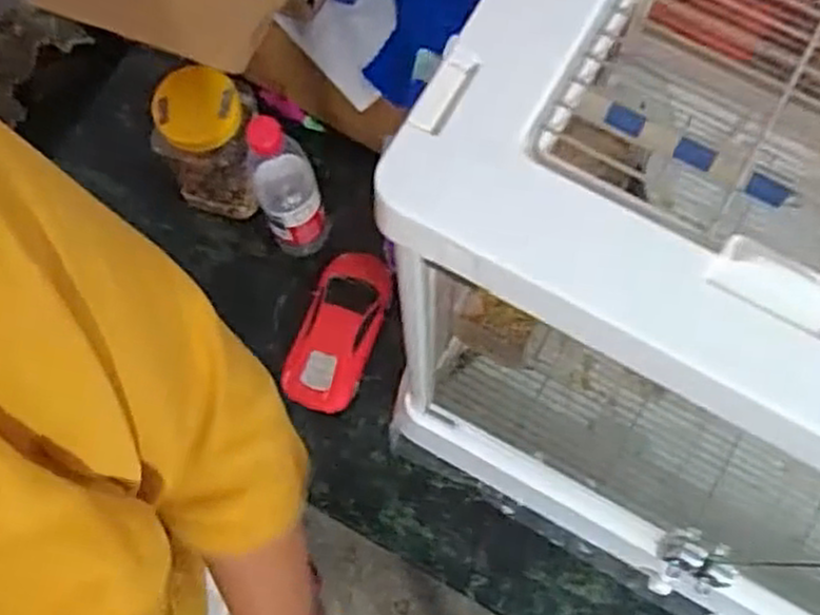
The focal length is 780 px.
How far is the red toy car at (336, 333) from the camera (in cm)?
85.0
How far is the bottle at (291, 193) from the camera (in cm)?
79.6
